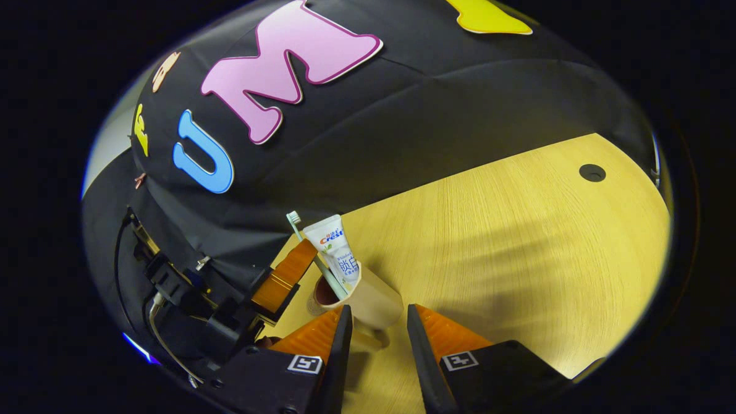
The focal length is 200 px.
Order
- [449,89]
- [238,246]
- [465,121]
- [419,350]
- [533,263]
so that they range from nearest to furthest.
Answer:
[419,350] → [533,263] → [449,89] → [465,121] → [238,246]

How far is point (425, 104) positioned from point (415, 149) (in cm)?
10.5

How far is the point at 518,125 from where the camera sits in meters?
0.26

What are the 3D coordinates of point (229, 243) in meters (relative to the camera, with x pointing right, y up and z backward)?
(-0.671, -0.186, -0.775)

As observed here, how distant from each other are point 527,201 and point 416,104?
24.4 cm

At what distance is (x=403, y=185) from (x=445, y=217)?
0.543 ft

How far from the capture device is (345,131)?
0.35 m

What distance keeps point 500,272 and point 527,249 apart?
44mm

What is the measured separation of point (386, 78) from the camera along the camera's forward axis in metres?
0.26

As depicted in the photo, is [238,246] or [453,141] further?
[238,246]

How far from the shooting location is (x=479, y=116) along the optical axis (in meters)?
0.27

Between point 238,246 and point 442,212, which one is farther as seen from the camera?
point 238,246

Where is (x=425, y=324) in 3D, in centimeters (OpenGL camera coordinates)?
(3.5, -8.1, -9.8)

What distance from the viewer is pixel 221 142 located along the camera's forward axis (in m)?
0.40

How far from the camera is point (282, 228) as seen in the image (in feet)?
2.42

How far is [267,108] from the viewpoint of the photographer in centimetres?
32.2

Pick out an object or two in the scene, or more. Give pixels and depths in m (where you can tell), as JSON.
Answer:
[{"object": "toothbrush", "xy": [295, 218]}, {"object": "cream cup", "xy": [377, 296], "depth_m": 0.191}, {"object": "desktop", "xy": [522, 249], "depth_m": 0.168}, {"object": "white toothpaste tube", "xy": [338, 252], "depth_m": 0.196}]

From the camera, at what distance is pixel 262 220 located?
0.66 metres
